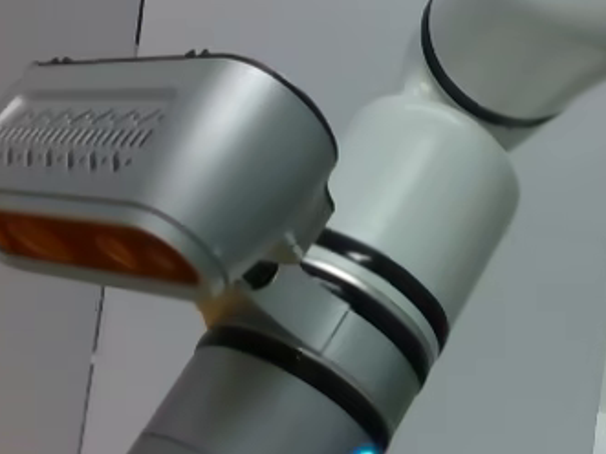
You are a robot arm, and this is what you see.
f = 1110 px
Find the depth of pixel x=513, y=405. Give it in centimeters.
about 83.3 centimeters
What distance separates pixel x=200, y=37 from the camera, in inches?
about 36.3 inches
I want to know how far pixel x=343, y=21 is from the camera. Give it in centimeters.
about 89.1 centimeters
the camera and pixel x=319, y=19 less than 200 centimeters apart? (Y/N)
Y
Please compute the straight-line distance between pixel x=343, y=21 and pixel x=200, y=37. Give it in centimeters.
about 11.9 centimeters
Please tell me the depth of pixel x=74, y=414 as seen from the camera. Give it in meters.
about 0.906 meters
